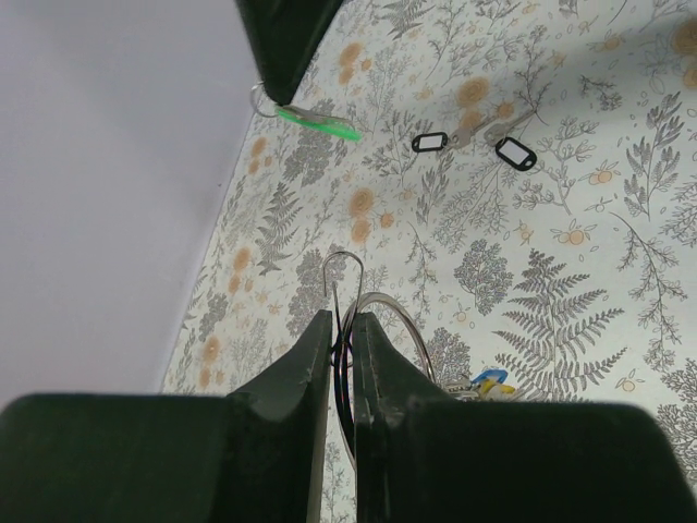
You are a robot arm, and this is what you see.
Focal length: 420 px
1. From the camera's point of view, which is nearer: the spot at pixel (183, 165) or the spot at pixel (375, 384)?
The nearer one is the spot at pixel (375, 384).
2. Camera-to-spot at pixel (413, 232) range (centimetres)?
Close to 47.2 cm.
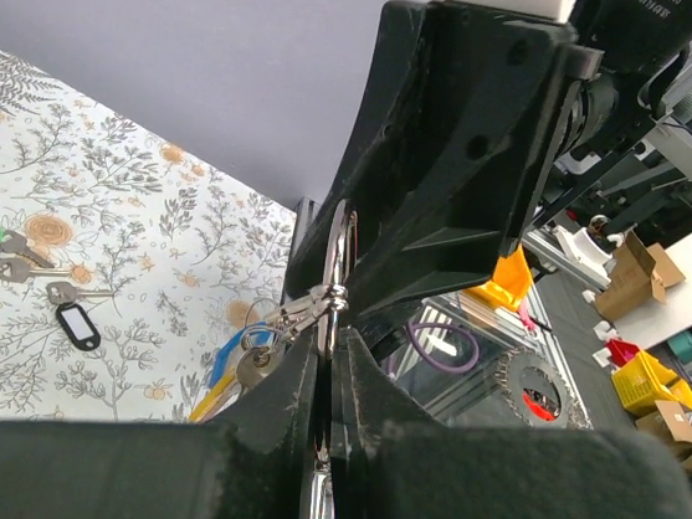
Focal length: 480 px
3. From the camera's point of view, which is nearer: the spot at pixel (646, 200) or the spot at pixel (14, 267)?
The nearer one is the spot at pixel (14, 267).
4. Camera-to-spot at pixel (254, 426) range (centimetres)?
Close to 7.3 cm.
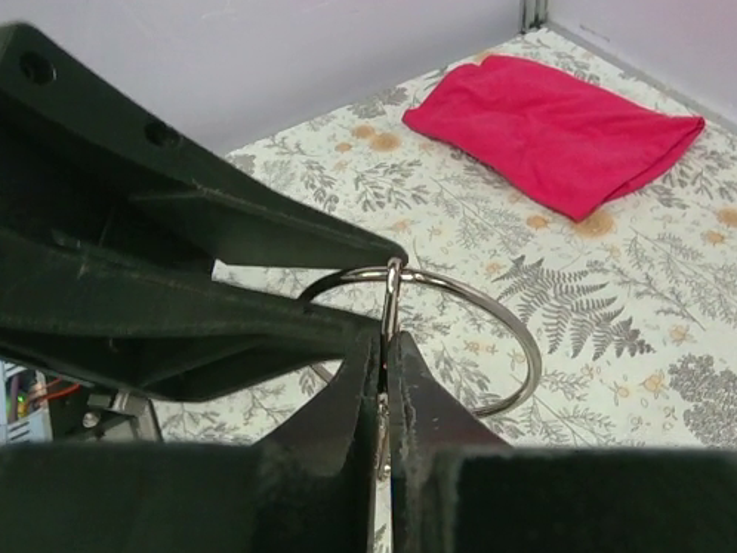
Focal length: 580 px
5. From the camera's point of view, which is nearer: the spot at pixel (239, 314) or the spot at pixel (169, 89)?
The nearer one is the spot at pixel (239, 314).
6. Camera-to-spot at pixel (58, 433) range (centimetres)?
Close to 51.9 cm.
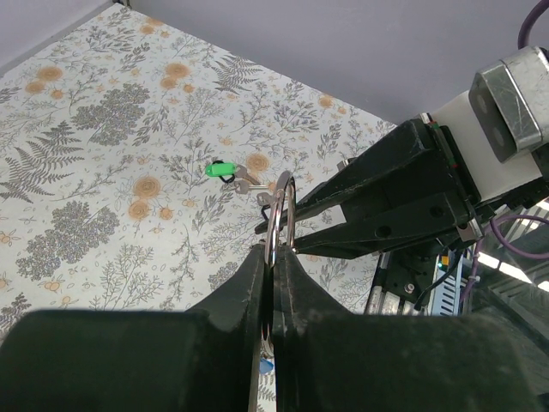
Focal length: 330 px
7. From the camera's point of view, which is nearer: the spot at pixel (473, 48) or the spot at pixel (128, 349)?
The nearer one is the spot at pixel (128, 349).
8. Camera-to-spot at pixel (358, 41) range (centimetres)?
Close to 64.7 cm.
